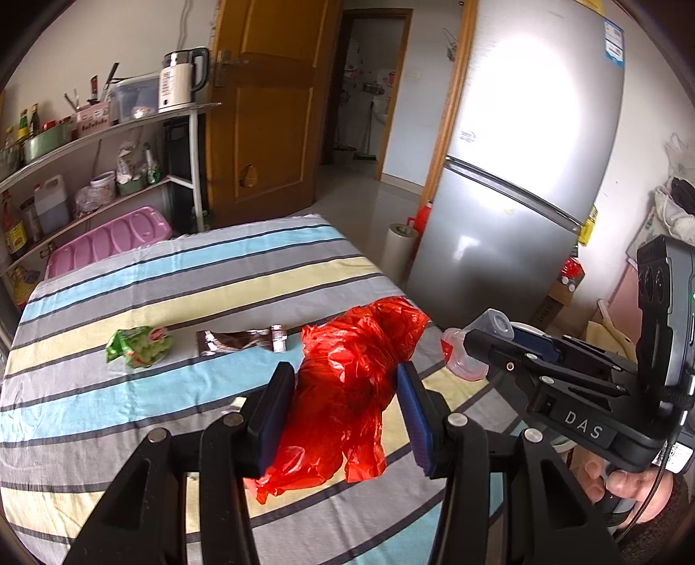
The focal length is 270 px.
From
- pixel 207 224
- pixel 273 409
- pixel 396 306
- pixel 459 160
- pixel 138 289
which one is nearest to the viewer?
pixel 273 409

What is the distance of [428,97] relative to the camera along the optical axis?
5.853 feet

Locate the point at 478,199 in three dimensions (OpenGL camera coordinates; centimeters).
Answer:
(40.3, 29.6, -68.3)

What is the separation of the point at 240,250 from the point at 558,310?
1290 millimetres

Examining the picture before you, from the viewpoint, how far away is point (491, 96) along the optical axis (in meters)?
0.496

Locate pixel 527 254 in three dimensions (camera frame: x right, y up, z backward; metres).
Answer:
(0.560, 0.136, -0.664)

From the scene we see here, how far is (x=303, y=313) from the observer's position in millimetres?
289

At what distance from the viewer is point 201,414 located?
184 millimetres

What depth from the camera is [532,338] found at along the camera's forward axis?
5.90 inches

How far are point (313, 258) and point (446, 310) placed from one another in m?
0.726

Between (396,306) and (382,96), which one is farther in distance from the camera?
(382,96)

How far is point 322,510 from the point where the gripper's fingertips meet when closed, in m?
0.116

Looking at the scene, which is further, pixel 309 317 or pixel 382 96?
pixel 382 96

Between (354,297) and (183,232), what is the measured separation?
1.168 metres

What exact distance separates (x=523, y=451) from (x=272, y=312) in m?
0.265

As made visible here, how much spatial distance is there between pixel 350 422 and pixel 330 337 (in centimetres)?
3.6

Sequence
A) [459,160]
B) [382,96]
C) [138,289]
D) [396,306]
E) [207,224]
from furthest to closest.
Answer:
[382,96], [207,224], [459,160], [138,289], [396,306]

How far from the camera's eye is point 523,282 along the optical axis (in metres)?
0.714

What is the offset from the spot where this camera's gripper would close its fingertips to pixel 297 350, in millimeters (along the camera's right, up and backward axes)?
(-44, -15, -121)

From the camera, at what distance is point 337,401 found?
0.096m

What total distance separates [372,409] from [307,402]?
26 mm

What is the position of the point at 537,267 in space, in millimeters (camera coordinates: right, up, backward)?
(598, 97, -662)

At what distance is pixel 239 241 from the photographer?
38.5 cm

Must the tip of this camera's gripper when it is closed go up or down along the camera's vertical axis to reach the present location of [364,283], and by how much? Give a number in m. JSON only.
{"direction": "up", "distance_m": 0.055}

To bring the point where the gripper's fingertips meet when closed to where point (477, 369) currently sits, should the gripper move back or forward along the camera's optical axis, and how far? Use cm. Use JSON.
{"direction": "forward", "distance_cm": 4.4}

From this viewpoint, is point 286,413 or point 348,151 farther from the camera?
point 348,151

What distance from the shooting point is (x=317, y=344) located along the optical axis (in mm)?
112
